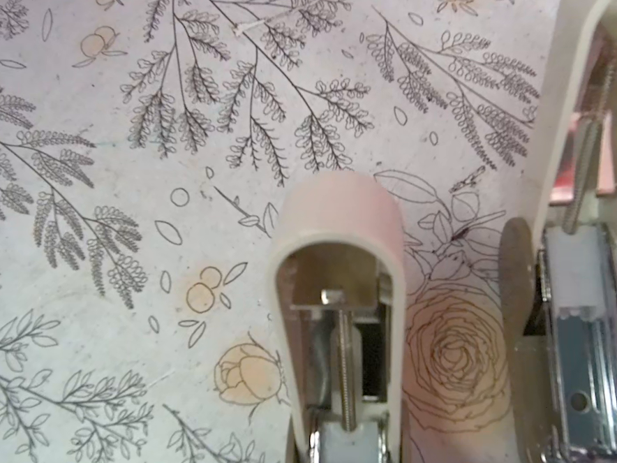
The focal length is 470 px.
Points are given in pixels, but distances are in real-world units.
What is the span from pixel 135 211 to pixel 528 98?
0.429 feet

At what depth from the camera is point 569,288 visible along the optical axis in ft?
0.351

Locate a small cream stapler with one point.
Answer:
(340, 202)

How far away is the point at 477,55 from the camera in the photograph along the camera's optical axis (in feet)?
0.513

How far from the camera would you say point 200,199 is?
0.503ft

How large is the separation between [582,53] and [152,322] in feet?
0.408

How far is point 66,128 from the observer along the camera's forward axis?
0.559ft

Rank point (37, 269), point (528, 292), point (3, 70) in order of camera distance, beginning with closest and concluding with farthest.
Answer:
point (528, 292)
point (37, 269)
point (3, 70)

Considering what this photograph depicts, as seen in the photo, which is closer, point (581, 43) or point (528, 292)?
point (581, 43)

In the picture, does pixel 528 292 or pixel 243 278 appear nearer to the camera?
pixel 528 292

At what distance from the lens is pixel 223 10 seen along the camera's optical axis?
0.179m

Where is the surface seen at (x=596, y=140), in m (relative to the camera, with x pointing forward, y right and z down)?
(0.096, 0.062, -0.018)

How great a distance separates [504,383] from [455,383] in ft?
0.043

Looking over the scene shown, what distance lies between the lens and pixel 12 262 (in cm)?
15.5

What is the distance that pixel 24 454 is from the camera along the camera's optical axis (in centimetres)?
13.4

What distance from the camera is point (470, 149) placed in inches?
5.71

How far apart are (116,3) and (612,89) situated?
0.172 m

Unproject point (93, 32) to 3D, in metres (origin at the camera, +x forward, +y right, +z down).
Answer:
(0.184, -0.077, -0.067)
